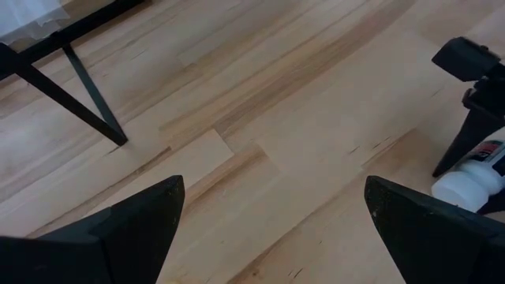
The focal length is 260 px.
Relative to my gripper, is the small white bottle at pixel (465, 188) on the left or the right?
right
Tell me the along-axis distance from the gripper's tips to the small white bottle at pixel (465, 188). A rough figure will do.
around 8 centimetres
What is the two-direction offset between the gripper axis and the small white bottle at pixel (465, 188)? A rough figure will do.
right by 16 centimetres, down by 5 centimetres
